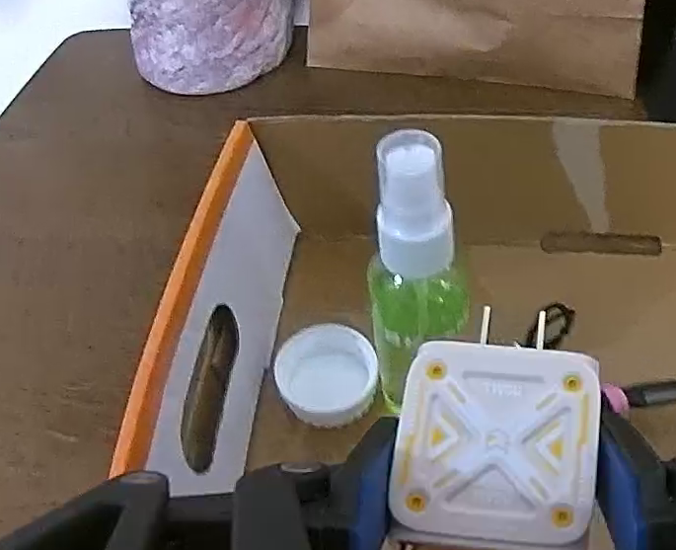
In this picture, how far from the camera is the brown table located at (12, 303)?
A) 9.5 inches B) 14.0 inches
B
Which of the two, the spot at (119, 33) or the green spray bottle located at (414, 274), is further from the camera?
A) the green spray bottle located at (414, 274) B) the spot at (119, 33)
B
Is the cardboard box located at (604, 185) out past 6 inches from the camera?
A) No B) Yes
B
